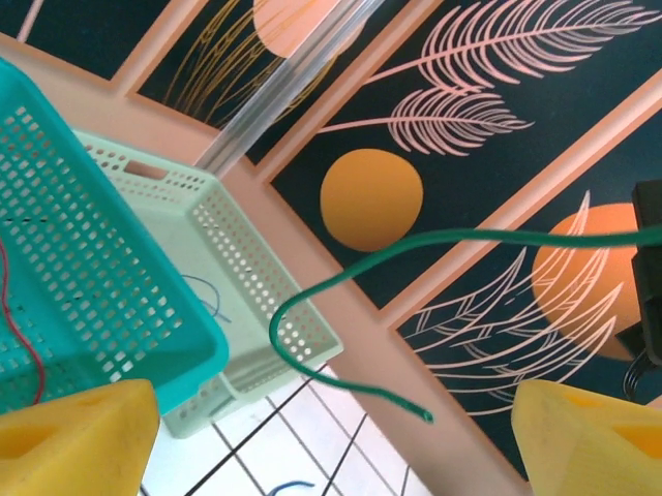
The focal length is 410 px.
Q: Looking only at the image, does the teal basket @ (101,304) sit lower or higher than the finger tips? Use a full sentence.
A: In the image, the teal basket @ (101,304) appears higher than the finger tips.
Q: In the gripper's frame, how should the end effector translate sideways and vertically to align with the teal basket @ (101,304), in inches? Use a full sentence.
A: To line the gripper up with the teal basket @ (101,304) in its own frame, it should move 7.5 in left and 4.6 in down.
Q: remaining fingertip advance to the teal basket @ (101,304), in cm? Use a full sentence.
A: The forward distance from the fingertips along the tool axis to the teal basket @ (101,304) is 21.1 cm.
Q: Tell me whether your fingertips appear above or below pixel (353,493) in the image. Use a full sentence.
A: In the image, the fingertips are above pixel (353,493).
